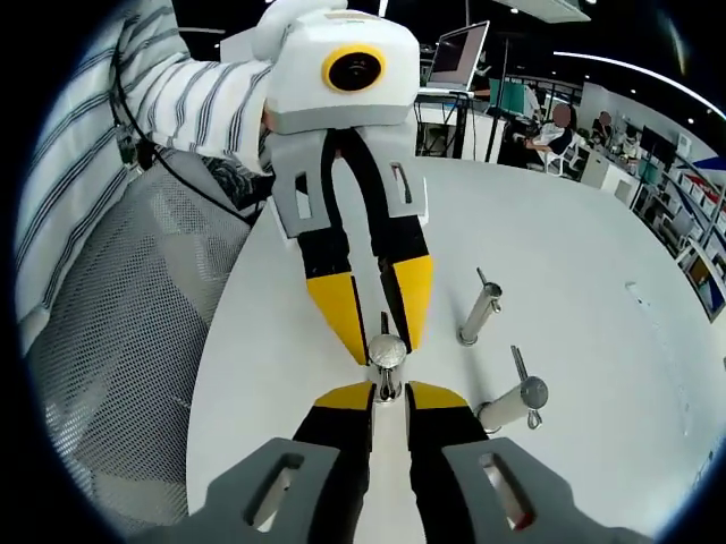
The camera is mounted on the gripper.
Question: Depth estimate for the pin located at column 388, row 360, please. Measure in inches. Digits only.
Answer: 4.4

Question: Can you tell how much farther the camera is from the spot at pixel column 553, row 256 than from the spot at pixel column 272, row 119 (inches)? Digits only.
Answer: 7.0

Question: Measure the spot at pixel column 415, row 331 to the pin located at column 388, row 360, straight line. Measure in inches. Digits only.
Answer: 0.8

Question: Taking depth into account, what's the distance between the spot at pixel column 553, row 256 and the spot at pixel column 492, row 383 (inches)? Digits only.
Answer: 8.8

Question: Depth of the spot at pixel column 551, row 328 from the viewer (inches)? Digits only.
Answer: 7.7

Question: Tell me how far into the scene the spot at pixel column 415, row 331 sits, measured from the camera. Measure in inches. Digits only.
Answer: 4.7

